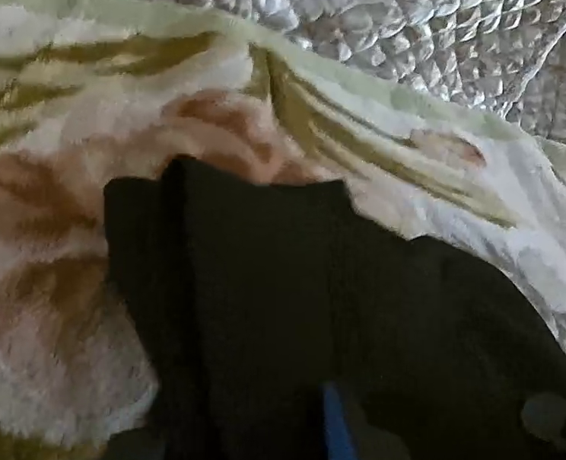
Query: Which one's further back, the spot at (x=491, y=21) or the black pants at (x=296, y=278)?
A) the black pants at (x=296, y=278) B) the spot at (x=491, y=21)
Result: B
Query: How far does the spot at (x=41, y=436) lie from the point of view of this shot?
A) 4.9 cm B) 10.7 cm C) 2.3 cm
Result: B
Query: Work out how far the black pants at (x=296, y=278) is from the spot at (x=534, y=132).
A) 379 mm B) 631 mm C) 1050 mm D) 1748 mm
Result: B
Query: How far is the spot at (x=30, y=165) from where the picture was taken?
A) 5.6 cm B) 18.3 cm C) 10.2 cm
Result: B
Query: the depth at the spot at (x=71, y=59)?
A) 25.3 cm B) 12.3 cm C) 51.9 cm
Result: A
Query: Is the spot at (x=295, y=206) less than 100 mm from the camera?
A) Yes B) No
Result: B
